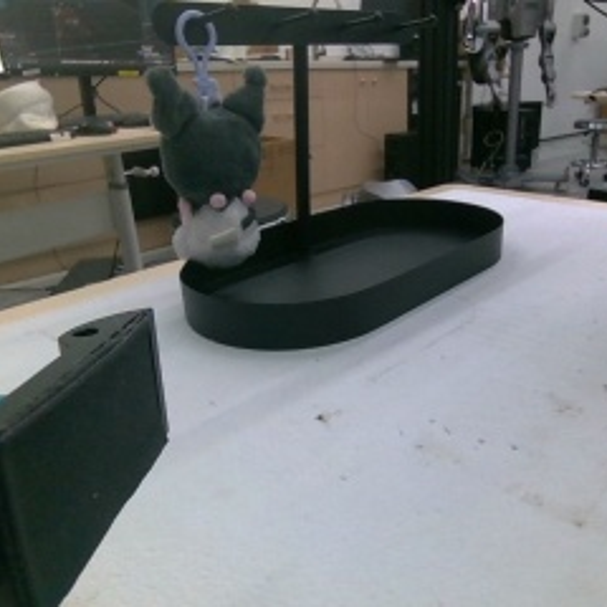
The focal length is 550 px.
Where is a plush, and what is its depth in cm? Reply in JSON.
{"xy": [211, 130], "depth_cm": 33.7}
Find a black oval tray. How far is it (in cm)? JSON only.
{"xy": [352, 264], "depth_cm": 46.3}
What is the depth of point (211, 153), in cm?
33.8
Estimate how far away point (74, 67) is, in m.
1.662
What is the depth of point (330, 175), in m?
3.290
